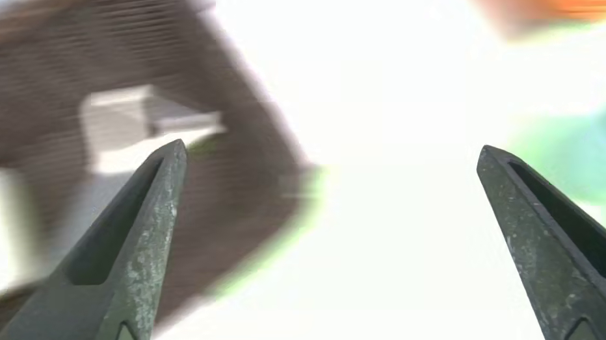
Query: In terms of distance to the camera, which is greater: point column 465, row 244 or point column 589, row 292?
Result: Point column 465, row 244.
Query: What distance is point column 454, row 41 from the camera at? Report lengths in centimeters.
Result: ~36.3 centimeters.
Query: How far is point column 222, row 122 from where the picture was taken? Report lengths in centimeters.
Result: ~32.8 centimeters.
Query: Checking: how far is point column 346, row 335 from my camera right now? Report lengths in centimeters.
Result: ~30.3 centimeters.
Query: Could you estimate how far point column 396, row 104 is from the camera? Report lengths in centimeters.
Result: ~34.7 centimeters.
